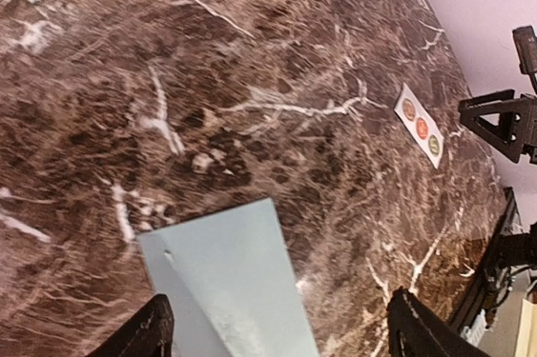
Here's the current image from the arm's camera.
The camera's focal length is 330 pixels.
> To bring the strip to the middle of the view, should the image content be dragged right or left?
left
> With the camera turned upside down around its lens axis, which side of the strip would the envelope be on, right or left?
right
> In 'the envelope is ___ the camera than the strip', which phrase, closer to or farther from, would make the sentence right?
closer to
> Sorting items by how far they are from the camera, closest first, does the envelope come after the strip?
no
